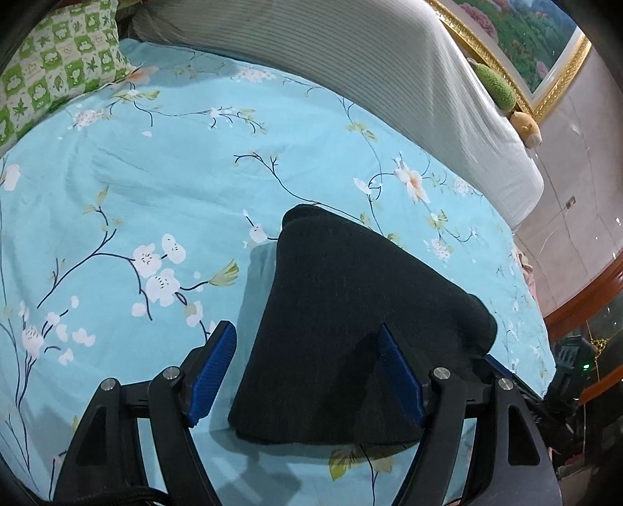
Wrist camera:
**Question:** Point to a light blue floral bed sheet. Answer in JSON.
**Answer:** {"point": [156, 201]}

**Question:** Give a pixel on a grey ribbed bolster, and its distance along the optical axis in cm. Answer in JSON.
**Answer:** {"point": [350, 66], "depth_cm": 37.1}

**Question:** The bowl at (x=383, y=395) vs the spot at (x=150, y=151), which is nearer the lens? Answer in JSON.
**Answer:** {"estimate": null}

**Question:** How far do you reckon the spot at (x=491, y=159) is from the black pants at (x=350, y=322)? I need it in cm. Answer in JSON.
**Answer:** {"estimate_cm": 78.6}

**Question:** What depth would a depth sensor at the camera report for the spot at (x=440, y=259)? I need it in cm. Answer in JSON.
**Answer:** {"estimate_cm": 35.2}

